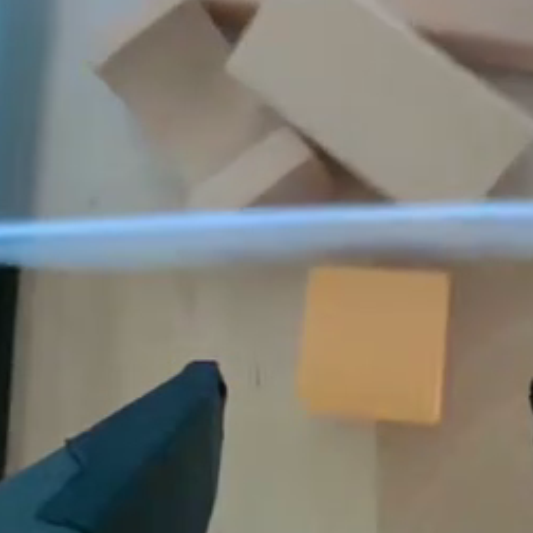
- After rotating the image 360 degrees, is the orange block located at (375,324) on the left or right of the pale wood block located at (199,115)?
- Right
- After a left-right flip of the image, is the orange block located at (375,324) to the left or right of the pale wood block located at (199,115)?
- Left
- Rejecting the object shown higher in the frame, which of the pale wood block located at (199,115) or the orange block located at (375,324) would be chosen?
- The orange block
- In standard image coordinates, where y grows downward, which of the pale wood block located at (199,115) or the orange block located at (375,324) has the smaller y value?
- The pale wood block
